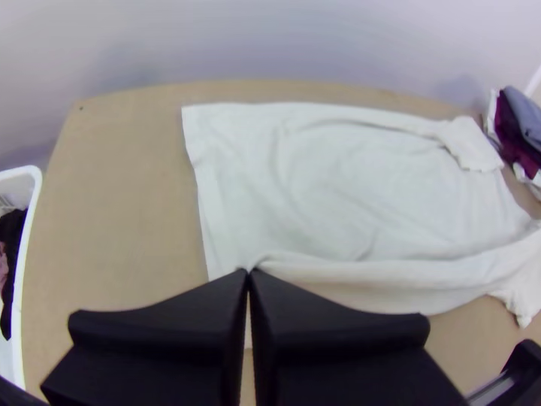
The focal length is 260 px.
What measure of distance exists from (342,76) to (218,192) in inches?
15.45

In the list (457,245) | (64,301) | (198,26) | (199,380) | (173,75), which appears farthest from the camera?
(173,75)

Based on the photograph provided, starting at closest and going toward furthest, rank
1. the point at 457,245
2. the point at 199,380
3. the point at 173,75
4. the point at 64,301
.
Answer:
1. the point at 199,380
2. the point at 64,301
3. the point at 457,245
4. the point at 173,75

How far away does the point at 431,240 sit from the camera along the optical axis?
0.949 ft

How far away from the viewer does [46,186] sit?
25.0 centimetres

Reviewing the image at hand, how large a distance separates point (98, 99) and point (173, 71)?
0.144 metres

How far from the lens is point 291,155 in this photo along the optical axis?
327mm

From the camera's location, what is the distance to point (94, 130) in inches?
12.10

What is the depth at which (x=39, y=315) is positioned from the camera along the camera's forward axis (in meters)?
0.173

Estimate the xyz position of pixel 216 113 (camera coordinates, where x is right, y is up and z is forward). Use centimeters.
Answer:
(-7.5, 12.7, 34.8)

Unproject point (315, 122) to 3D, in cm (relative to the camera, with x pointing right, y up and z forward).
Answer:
(6.8, 12.0, 36.9)

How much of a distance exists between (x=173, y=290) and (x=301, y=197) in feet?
0.551

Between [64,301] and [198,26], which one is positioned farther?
[198,26]

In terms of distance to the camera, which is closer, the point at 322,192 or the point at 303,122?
the point at 322,192

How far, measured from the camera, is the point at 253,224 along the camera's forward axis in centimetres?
26.6

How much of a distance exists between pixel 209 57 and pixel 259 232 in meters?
0.333

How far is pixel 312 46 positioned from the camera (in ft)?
1.372

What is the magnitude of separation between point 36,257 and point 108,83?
0.336m

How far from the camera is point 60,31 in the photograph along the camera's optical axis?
9.73 inches

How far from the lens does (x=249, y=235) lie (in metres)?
0.259

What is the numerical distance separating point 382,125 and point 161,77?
398 mm

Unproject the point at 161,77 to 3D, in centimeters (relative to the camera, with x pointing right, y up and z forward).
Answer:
(-19.3, 23.2, 40.3)

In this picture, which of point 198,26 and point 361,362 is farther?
point 198,26
